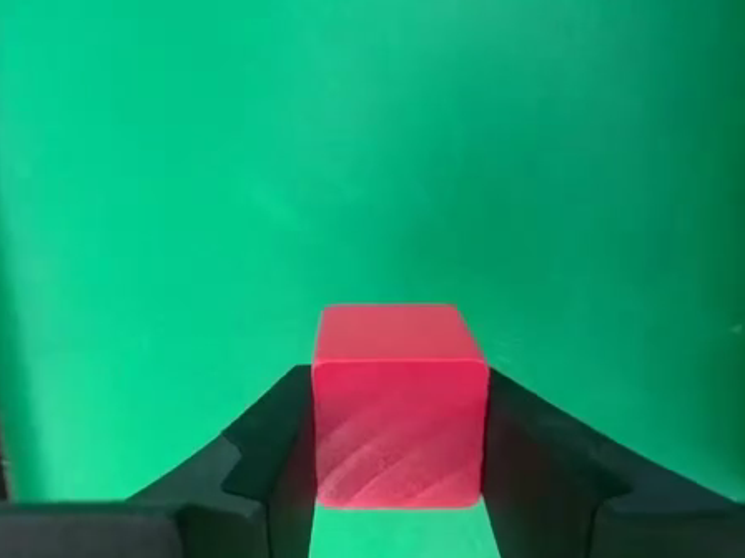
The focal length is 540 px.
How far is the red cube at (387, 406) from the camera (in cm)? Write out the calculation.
True size ~ 2.8 cm
Opposite edges: (313, 406), (486, 406)
Apparent size = 486 - 313 = 173 px
Depth = focal length * true size / apparent size = 540 * 2.8 / 173 = 8.7 cm
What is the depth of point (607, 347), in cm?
14.9
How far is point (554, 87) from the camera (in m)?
0.135
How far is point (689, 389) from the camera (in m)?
0.147
